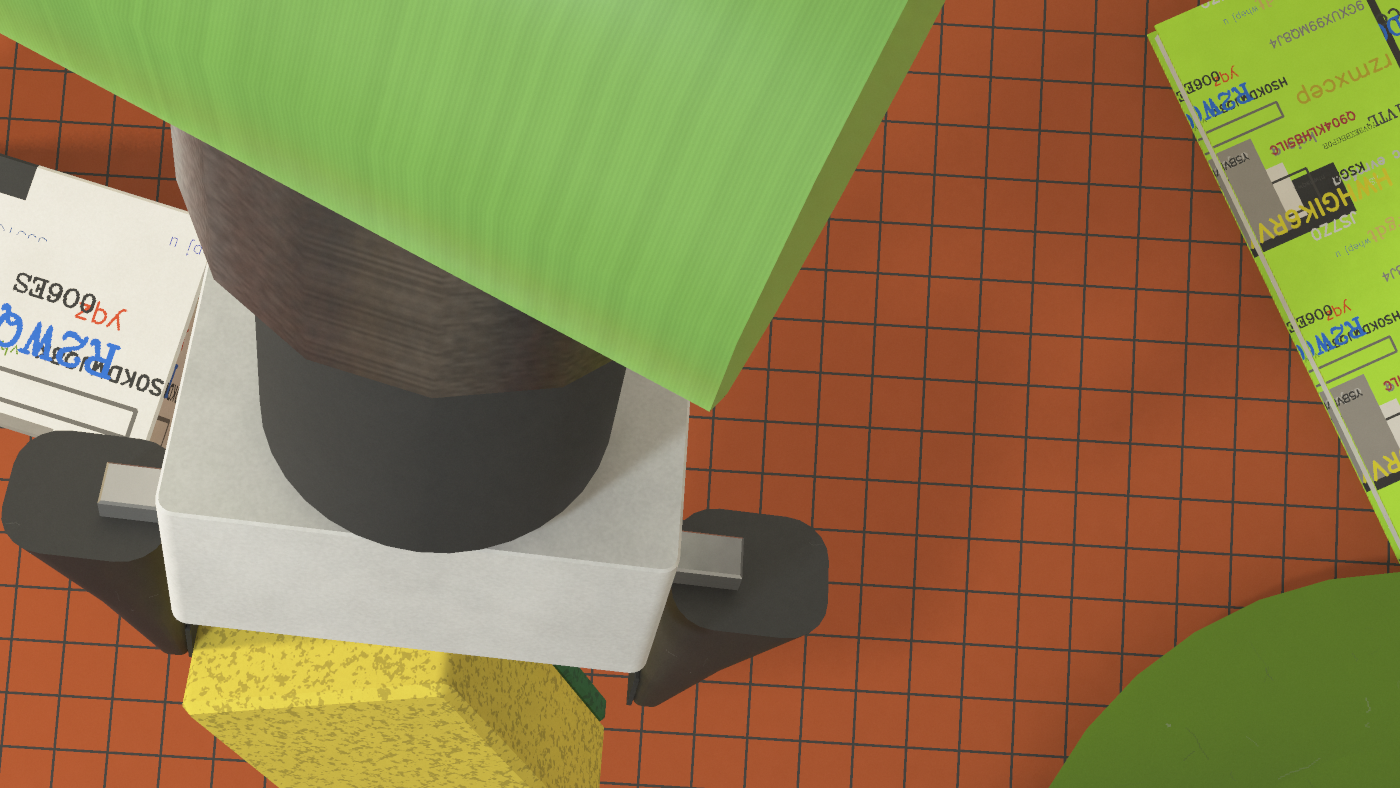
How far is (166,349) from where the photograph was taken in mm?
537

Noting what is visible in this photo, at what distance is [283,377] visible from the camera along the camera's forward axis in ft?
1.004

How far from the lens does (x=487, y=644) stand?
367 millimetres

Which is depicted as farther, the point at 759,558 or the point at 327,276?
the point at 759,558

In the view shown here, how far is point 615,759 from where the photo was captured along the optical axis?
1.985ft

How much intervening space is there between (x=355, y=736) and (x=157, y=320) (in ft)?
0.523

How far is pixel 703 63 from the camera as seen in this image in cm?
18.5

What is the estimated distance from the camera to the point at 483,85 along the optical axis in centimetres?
19.4

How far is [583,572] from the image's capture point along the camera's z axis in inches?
13.39

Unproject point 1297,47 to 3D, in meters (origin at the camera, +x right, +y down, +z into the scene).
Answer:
(0.181, -0.105, 0.617)

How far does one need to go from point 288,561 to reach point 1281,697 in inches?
13.98

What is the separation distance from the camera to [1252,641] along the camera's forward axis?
1.951ft

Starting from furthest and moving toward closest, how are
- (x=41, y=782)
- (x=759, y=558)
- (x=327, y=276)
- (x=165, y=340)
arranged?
(x=41, y=782), (x=165, y=340), (x=759, y=558), (x=327, y=276)

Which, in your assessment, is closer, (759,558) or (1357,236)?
(759,558)

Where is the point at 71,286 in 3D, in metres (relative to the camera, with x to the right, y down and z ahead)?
(-0.166, -0.028, 0.539)

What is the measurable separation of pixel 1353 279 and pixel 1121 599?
11.9 cm

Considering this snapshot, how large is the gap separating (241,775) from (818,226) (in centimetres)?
40.4

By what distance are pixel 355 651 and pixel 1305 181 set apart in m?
0.341

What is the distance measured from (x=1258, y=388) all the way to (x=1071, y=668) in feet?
0.336

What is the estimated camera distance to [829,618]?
24.01 inches

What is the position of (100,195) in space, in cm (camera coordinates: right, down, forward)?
(-16.0, -5.3, 54.1)

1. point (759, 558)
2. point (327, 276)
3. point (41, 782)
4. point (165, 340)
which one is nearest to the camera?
point (327, 276)
